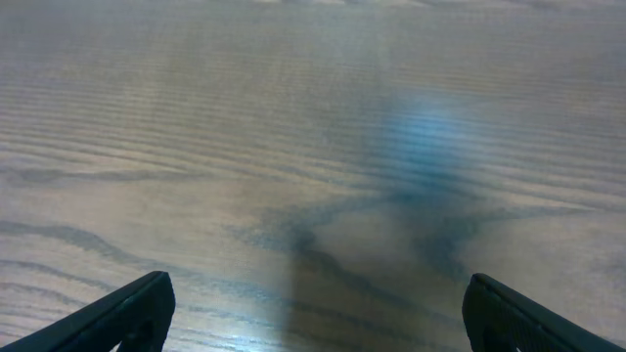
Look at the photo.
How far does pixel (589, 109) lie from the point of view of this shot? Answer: About 22.3 centimetres.
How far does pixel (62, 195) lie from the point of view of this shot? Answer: About 23.4 centimetres.
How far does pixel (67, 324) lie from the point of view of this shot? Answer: About 6.2 centimetres.
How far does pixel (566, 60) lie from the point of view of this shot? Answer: About 24.2 centimetres.
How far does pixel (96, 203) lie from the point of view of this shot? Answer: About 22.8 centimetres.
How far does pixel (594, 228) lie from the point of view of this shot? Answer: About 19.1 centimetres.
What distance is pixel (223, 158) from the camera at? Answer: About 23.4 centimetres from the camera.
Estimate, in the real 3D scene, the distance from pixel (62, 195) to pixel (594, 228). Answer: Estimated: 36.1 centimetres.
